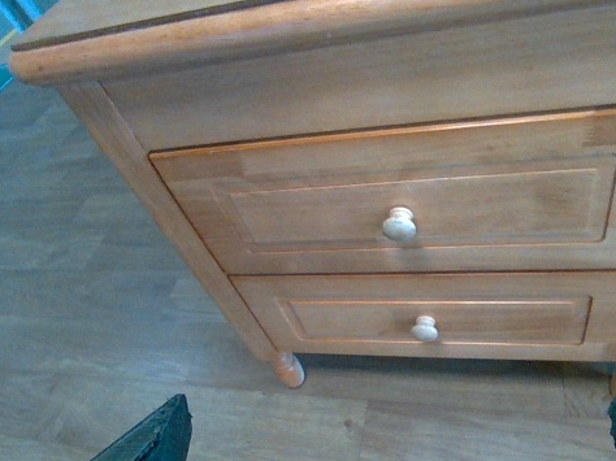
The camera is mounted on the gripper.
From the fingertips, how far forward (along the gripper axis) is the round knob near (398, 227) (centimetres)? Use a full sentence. The along-axis distance from the fingertips to the round knob near (398, 227) works out to 27.8 centimetres.
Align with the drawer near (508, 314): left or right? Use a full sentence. The lateral correction needed for the drawer near (508, 314) is to the right.
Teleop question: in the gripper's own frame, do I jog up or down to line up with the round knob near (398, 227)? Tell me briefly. It's down.
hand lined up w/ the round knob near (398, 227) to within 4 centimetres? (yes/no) no
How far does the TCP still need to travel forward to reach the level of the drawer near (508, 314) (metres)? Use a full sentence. The approach depth from the fingertips to the drawer near (508, 314) is about 0.327 metres.
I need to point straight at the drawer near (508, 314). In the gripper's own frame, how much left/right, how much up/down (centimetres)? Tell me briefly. You'd move 13.8 centimetres right and 18.7 centimetres down.
